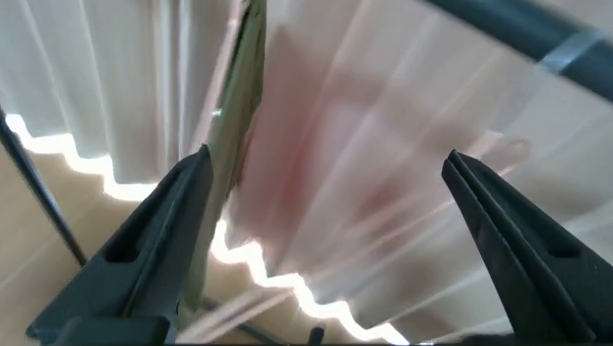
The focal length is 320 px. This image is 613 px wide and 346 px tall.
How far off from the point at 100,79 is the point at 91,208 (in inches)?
19.53

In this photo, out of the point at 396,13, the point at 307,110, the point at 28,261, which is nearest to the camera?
the point at 396,13

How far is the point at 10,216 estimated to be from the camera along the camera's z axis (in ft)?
2.948

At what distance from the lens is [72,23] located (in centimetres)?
56.2

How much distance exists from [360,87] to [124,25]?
0.408 meters

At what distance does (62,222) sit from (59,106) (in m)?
0.342

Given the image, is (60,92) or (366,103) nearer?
(366,103)

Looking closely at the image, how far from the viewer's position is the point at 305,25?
459 millimetres

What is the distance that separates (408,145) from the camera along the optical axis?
1.881ft

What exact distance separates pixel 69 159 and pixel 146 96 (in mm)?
559

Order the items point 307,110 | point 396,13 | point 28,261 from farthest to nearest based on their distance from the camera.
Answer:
point 28,261 → point 307,110 → point 396,13

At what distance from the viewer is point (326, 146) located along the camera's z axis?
0.637m

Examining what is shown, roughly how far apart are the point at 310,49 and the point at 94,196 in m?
0.874

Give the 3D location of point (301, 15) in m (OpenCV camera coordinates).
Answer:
(-0.007, -0.221, 0.447)

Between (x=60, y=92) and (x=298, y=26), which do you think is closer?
(x=298, y=26)

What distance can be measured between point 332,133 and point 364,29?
0.212m

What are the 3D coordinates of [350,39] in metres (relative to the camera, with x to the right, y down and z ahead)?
(0.064, -0.191, 0.458)

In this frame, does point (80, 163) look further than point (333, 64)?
Yes

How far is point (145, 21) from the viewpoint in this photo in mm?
515

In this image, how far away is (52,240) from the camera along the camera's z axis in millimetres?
905

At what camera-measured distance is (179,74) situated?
0.576m

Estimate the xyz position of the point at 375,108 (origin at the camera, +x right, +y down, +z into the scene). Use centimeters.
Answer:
(11.6, -10.8, 53.8)

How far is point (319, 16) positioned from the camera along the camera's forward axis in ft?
1.449
